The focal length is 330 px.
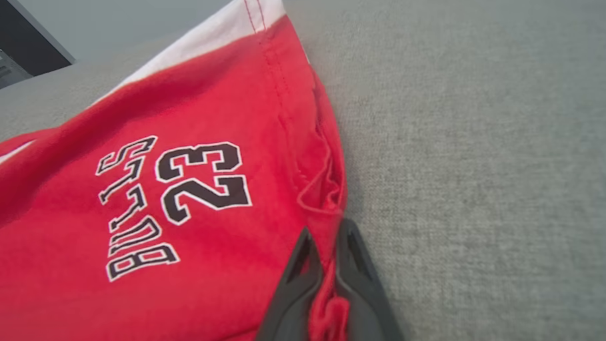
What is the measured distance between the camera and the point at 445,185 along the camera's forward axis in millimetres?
108

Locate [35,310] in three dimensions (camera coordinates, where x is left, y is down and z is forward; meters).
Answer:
(0.095, 0.050, 0.116)

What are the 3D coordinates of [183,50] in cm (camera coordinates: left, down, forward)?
(5.7, -5.7, 16.8)

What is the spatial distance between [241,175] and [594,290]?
0.362 ft

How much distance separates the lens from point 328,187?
10.5 cm

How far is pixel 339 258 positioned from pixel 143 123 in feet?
0.397

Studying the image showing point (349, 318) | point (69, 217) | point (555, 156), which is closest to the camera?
point (349, 318)

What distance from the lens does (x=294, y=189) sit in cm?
11.0

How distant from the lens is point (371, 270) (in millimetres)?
79

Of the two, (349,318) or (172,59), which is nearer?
(349,318)

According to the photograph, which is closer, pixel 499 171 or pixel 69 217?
pixel 499 171

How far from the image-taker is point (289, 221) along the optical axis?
105mm

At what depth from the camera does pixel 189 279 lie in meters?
0.103

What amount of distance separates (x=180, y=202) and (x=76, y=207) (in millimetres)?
58

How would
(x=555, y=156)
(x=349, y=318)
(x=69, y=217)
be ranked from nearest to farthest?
(x=349, y=318)
(x=555, y=156)
(x=69, y=217)

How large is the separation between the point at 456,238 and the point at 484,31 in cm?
11.2

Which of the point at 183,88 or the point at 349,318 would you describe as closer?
the point at 349,318

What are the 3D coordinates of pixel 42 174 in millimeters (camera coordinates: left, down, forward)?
(119, 2, 155)

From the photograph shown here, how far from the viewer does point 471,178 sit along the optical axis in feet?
0.348

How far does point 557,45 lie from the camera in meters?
0.130

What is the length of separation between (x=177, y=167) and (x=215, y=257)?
44 mm

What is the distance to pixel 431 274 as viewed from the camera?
0.092 meters

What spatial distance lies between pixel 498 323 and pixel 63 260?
152 millimetres
